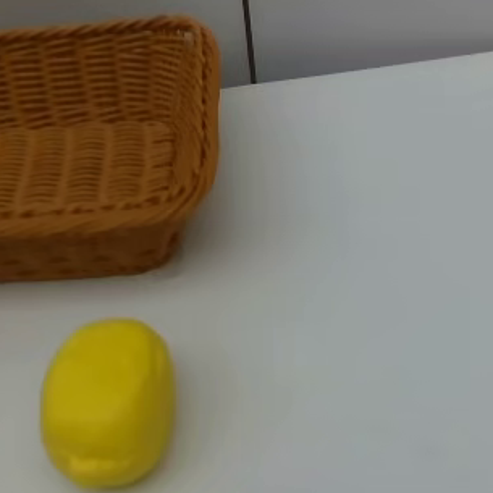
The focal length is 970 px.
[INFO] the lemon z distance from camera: 0.42 m.
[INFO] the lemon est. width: 0.06 m.
